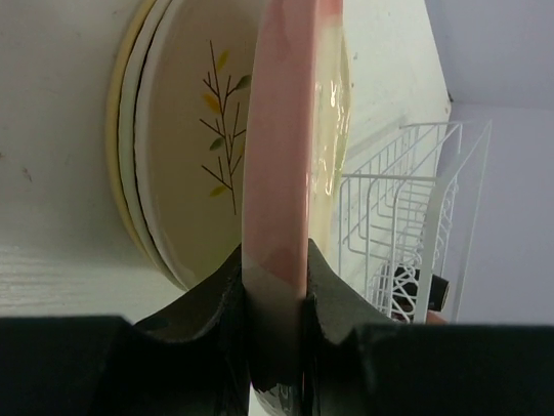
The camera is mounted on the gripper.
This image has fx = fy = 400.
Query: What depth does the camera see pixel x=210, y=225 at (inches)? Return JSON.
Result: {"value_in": 8.3}
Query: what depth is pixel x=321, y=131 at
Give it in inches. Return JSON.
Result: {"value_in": 9.3}
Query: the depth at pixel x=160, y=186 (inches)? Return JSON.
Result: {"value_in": 7.0}
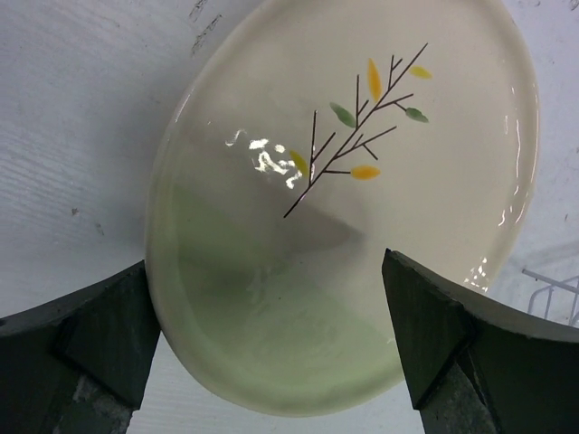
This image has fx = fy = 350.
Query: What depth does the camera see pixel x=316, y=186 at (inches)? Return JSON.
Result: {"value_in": 6.3}
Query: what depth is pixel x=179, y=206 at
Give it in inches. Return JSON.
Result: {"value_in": 5.4}
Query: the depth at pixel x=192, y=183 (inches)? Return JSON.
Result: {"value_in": 5.4}
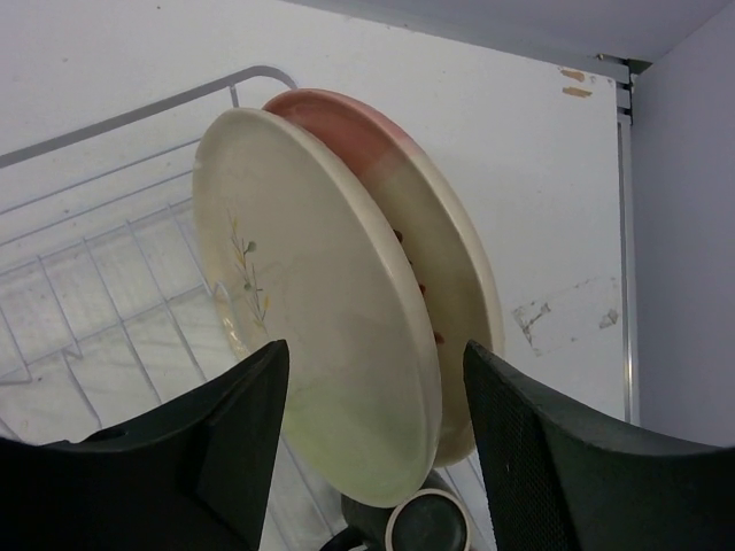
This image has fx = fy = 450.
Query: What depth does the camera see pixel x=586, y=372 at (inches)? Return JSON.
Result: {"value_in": 15.2}
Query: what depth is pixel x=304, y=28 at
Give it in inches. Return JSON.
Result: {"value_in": 15.4}
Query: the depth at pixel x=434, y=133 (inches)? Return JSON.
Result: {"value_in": 15.7}
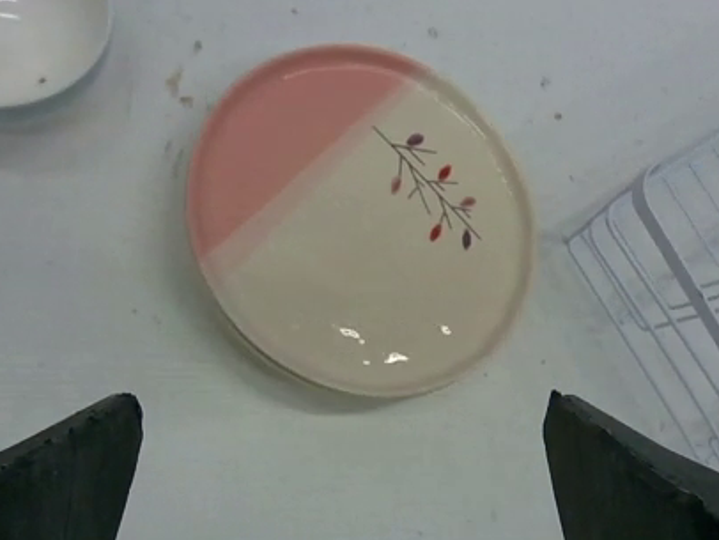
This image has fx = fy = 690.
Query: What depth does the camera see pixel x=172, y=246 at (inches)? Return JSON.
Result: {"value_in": 15.7}
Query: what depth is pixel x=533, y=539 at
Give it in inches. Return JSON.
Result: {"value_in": 16.3}
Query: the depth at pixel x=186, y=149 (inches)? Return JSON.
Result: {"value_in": 16.4}
